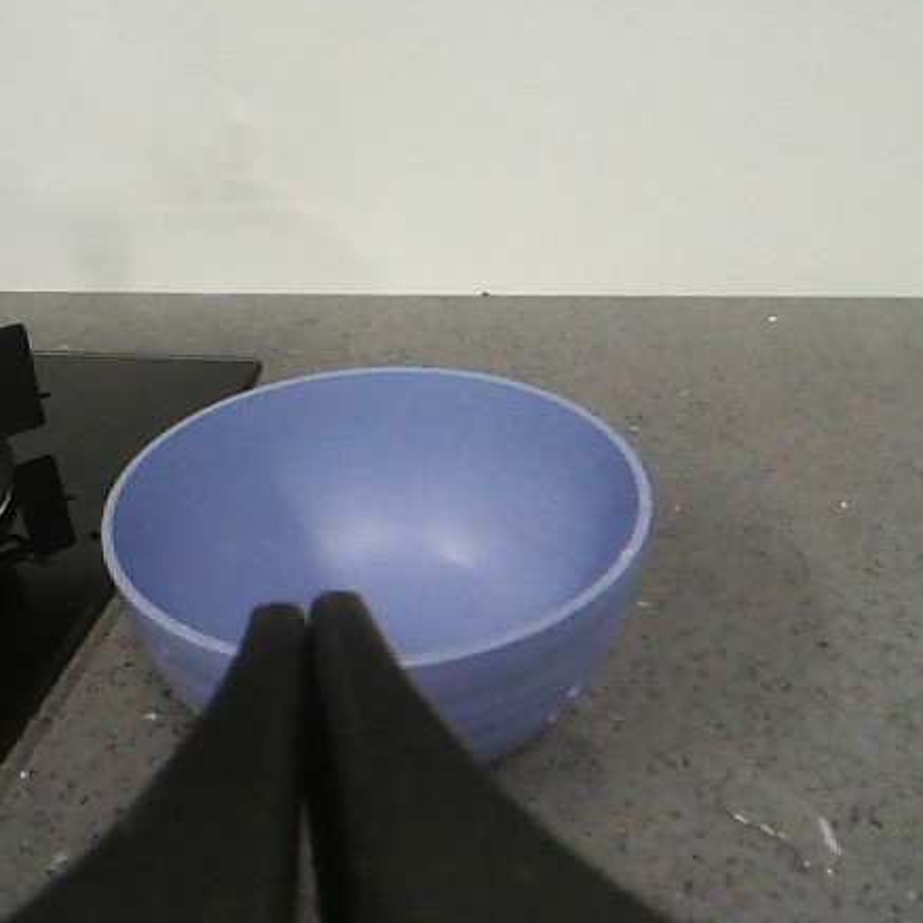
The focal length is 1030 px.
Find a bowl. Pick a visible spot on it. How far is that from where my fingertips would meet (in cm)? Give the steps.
Where the fingertips would meet: at (318, 674), depth ≈ 11.7 cm
Bowl: at (465, 499), depth ≈ 35.3 cm
Forward = object depth - fingertip depth = 35.3 - 11.7 = 23.6 cm
Right of the fingertips ≈ 5.2 cm
Down from the fingertips ≈ 0.4 cm
Straight-line distance = √(forward² + right² + down²) = √(23.6² + 5.2² + 0.4²) = 24.2 cm
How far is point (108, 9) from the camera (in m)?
0.561
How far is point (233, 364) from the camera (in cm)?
52.7
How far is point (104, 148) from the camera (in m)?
0.598
